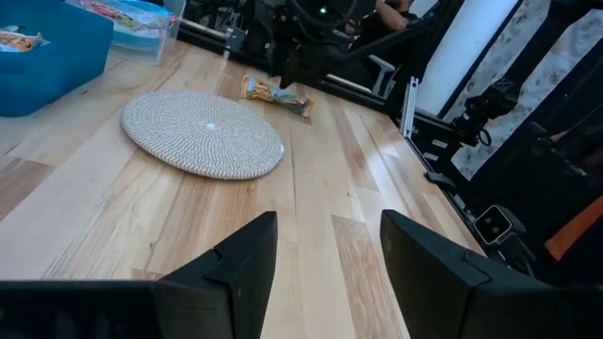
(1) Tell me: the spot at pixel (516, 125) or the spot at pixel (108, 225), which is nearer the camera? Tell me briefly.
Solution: The spot at pixel (108, 225), by the look of it.
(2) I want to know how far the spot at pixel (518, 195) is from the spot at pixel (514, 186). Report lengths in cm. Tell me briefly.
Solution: Somewhere around 7.3 centimeters.
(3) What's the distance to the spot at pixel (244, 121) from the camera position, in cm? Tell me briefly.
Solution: That's 43.6 centimeters.
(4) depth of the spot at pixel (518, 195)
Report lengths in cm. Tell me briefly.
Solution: 212.6 centimeters from the camera.
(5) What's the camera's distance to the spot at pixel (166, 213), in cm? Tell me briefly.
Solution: It's 26.2 centimeters away.
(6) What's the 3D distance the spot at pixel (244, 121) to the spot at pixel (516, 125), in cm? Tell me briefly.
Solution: Close to 253.7 centimeters.
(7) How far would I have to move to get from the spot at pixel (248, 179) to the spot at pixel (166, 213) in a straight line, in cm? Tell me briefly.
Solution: Best guess: 10.3 centimeters.
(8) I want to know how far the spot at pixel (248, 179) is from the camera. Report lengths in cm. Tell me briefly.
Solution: About 34.5 centimeters.
